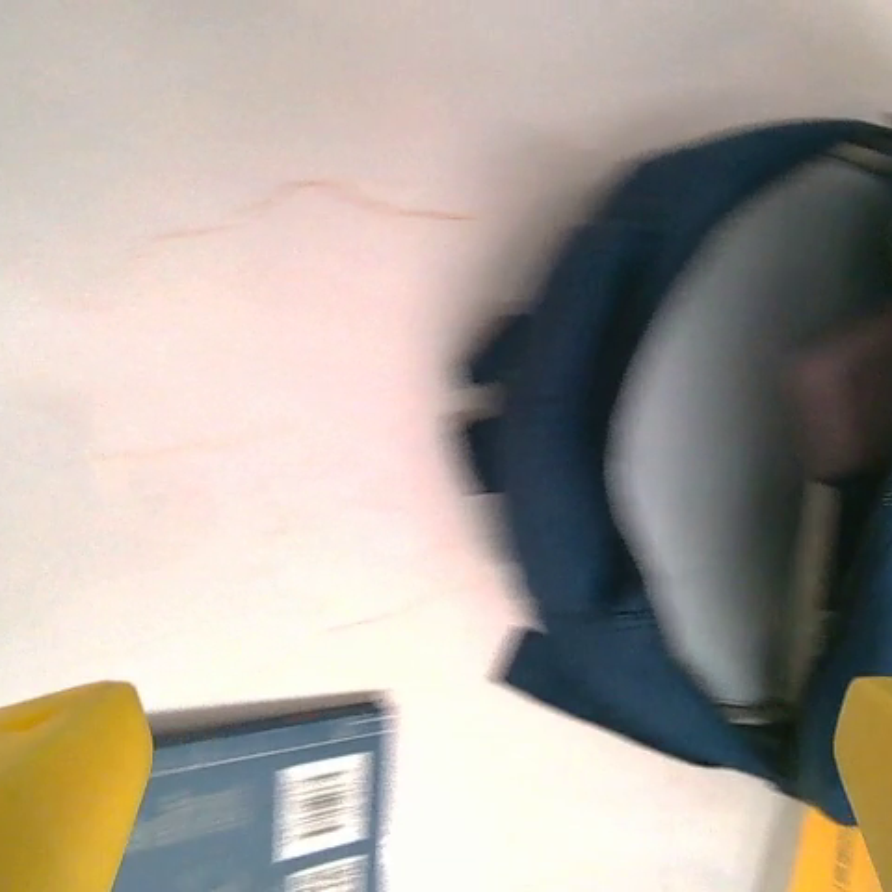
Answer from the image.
Input: With the student bag seen at (721, 484) as the goal, is the required motion of the blue booklet seen at (266, 800) to the left or to the right in the image?
Output: Right
Input: Would advancing the gripper 14 cm along its pointing direction carry the fingertips beyond the point level with the blue booklet seen at (266, 800)?
Output: Yes
Input: Does 38 cm of forward motion undershoot the student bag seen at (721, 484), in terms of where the gripper's fingertips end up?
Output: No
